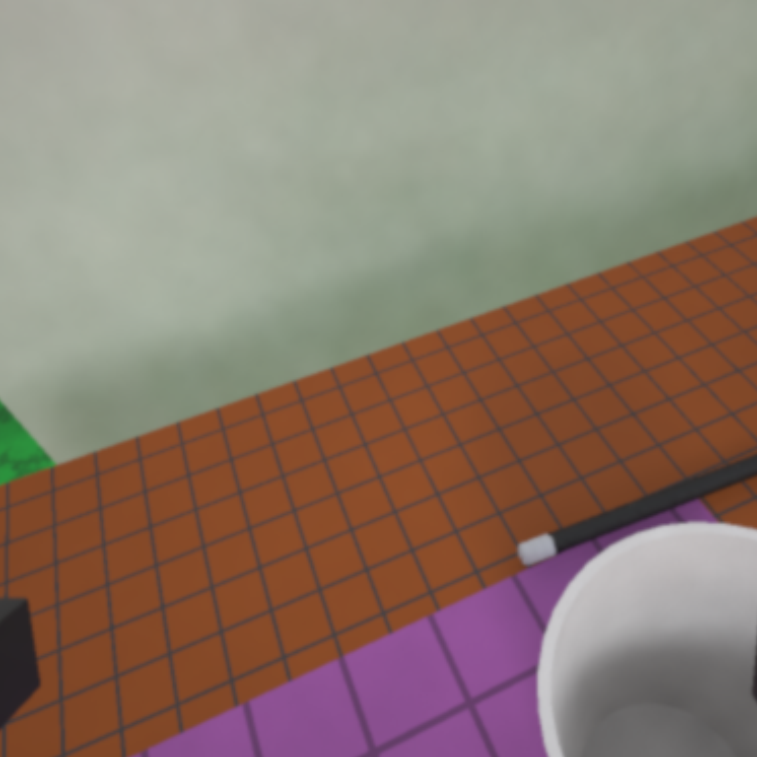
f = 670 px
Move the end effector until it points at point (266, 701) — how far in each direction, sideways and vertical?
left 65 mm, then down 122 mm

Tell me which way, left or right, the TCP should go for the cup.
right

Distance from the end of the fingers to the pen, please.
228 mm

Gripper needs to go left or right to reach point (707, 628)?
right

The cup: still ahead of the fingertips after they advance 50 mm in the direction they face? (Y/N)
Y

